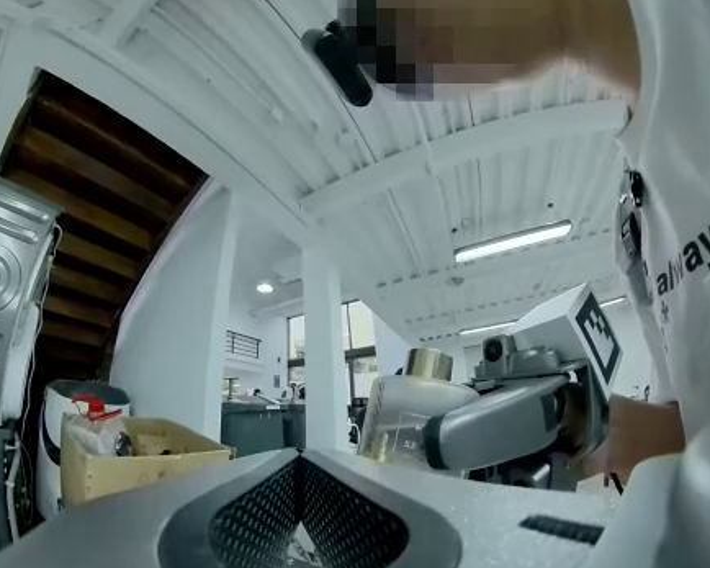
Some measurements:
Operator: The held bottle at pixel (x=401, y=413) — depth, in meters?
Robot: Approximately 0.121 meters
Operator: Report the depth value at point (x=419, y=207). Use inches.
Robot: Approximately 92.8 inches
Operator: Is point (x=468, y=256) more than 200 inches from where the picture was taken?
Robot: No
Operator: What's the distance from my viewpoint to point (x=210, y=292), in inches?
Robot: Approximately 47.6 inches
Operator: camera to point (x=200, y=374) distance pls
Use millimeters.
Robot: Approximately 991 millimeters
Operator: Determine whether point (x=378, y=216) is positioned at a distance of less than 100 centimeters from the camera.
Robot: No
